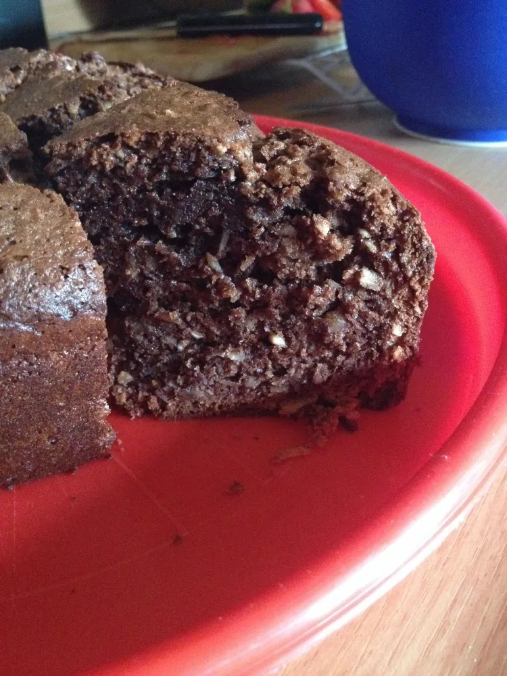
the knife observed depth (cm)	73.3
